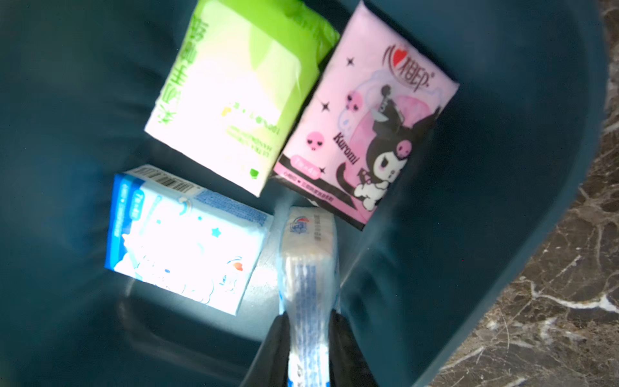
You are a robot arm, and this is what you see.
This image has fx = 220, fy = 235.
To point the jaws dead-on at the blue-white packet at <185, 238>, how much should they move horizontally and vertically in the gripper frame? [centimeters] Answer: Go 5.9 cm left and 2.4 cm up.
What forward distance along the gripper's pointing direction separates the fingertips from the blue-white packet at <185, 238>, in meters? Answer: 0.023 m ahead.
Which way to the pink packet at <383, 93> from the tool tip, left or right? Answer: It's right for the pink packet at <383, 93>.
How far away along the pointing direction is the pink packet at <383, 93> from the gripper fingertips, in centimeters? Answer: Approx. 3.1 cm.
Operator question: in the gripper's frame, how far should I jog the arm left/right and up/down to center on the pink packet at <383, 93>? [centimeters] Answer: It's 2.9 cm right and 8.4 cm up in the gripper's frame.
